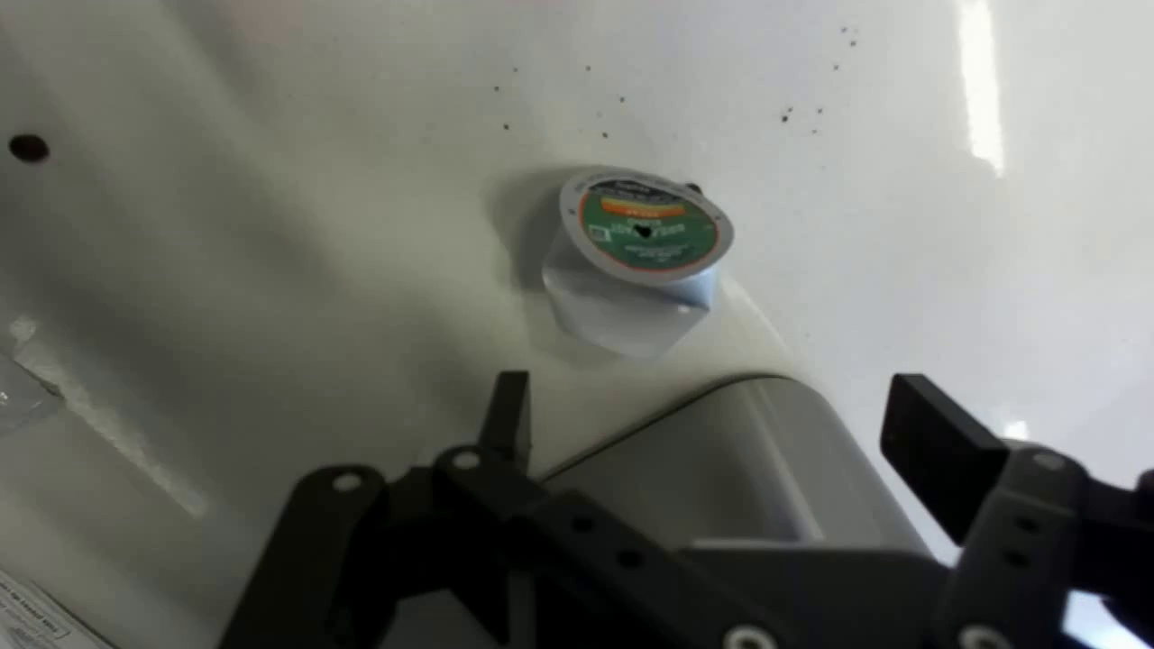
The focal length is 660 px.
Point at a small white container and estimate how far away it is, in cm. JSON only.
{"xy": [643, 240], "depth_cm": 17.9}
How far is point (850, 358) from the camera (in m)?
0.25
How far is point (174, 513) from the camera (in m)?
0.25
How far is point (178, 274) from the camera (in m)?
0.21
